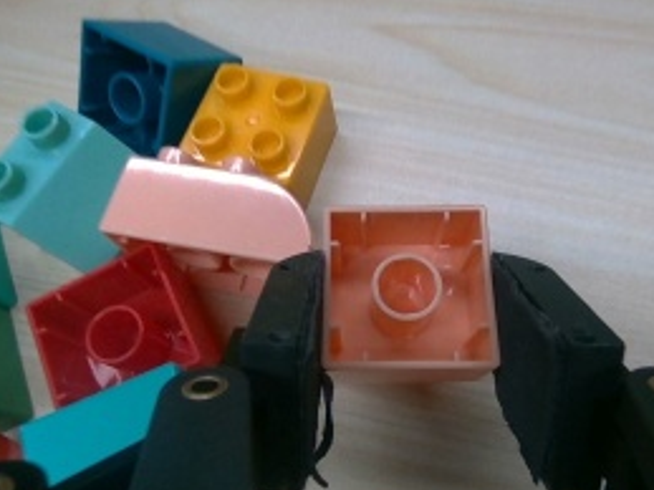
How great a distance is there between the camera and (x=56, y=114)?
13.3 centimetres

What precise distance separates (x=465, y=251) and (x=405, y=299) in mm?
16

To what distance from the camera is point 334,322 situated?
0.309 feet

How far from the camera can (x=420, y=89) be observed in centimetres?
16.3

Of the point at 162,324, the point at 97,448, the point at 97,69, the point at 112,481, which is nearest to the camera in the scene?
the point at 112,481

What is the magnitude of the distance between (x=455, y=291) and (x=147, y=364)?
6.7 centimetres

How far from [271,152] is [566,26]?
0.102m

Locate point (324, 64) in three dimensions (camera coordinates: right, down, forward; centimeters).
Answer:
(-0.1, -5.6, 17.2)

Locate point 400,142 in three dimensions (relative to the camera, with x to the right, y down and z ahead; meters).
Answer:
(0.021, -0.029, 0.157)

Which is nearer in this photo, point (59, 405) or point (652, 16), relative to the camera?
point (59, 405)

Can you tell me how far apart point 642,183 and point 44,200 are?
0.151m

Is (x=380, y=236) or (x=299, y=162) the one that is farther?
(x=299, y=162)

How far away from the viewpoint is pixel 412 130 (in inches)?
6.21

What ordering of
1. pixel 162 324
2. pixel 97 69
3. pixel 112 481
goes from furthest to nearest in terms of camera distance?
pixel 97 69
pixel 162 324
pixel 112 481

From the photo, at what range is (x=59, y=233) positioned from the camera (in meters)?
0.136

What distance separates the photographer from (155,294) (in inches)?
5.09

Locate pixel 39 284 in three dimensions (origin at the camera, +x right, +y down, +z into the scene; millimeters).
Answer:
(-78, 11, 154)

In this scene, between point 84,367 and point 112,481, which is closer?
point 112,481

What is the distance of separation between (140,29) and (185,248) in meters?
0.070

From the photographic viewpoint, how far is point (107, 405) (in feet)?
0.340

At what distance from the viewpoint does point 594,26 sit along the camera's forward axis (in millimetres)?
164

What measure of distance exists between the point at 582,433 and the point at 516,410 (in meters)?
0.014

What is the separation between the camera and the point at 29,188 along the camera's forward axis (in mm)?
131
